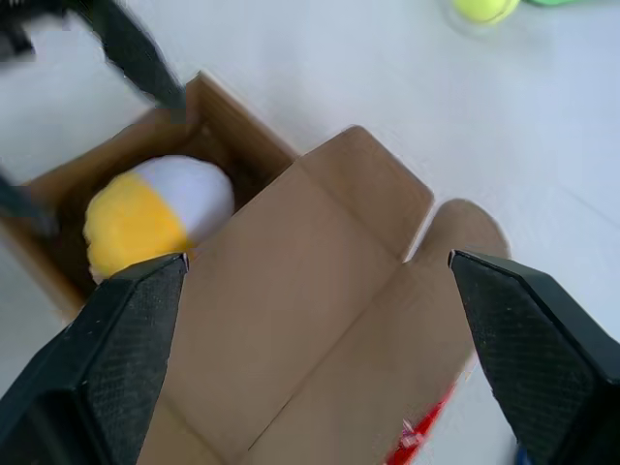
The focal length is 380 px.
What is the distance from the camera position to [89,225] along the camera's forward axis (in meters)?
0.205

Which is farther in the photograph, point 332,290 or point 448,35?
point 448,35

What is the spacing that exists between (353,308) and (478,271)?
11.8cm

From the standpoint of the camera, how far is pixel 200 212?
21.8 centimetres

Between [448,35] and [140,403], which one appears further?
[448,35]

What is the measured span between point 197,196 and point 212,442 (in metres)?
0.127

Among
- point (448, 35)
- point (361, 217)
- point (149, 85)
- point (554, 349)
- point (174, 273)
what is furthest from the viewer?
point (448, 35)

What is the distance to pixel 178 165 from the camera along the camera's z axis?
0.742 ft

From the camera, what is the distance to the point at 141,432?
73 mm

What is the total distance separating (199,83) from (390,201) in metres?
0.145

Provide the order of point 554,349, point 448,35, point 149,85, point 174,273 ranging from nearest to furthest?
point 554,349
point 174,273
point 149,85
point 448,35

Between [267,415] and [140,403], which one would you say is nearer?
[140,403]

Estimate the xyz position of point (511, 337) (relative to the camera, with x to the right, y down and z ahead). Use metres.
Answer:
(0.041, 0.021, 0.074)

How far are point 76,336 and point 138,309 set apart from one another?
12 mm

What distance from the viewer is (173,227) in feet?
0.683

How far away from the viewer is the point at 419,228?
0.218 metres

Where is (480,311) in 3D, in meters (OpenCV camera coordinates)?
(0.041, 0.019, 0.087)

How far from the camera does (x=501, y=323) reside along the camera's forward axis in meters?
0.077

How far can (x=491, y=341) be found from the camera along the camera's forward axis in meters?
0.082

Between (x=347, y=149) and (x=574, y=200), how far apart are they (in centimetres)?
23.4

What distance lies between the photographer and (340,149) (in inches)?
8.73

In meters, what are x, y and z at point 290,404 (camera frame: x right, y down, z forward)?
(-0.007, 0.080, 0.175)

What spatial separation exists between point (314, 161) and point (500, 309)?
0.525 feet
